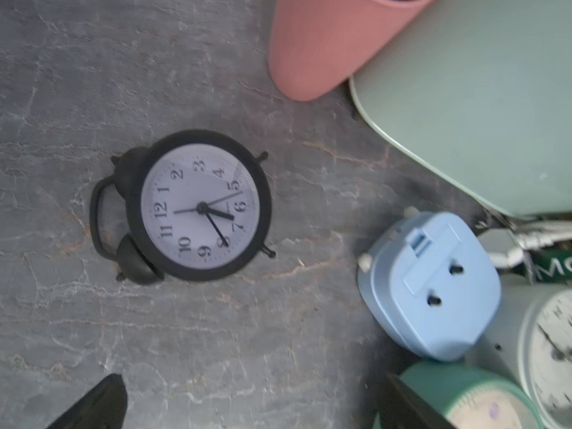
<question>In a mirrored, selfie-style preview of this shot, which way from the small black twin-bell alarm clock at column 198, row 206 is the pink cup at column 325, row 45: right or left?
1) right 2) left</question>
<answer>2</answer>
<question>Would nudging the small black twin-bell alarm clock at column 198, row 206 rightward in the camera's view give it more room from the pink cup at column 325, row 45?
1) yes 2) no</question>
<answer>2</answer>
